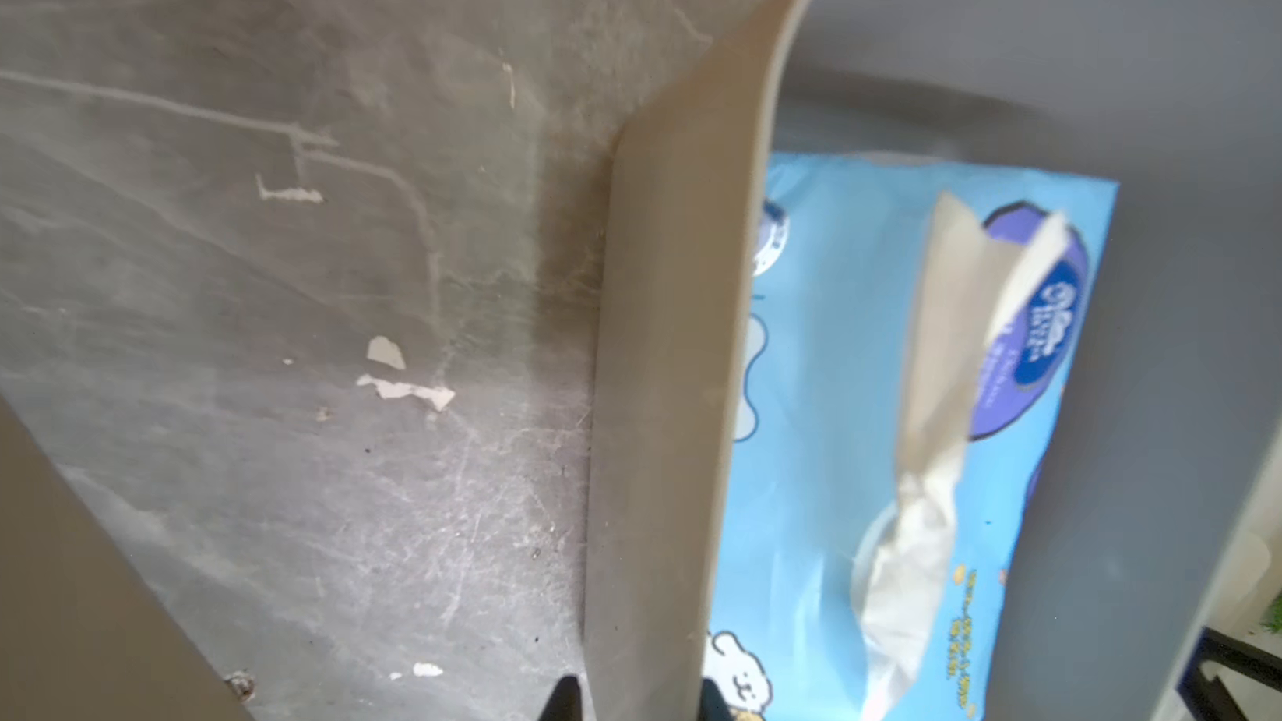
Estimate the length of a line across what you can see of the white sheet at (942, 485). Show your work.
True size ≈ 9.2 cm
Edges: (894, 705), (997, 240)
Size in the image = sqrt((997 - 894)^2 + (705 - 240)^2) = 476 px
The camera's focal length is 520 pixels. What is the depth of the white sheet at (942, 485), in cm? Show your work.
Depth = focal length * true size / size in the image = 520 * 9.2 / 476 = 10.1 cm
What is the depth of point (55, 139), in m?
0.107
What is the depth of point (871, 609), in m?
0.103
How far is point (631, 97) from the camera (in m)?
0.133
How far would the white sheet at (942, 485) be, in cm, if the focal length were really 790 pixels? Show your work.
Depth = focal length * true size / size in the image = 790 * 9.2 / 476 = 15.3 cm
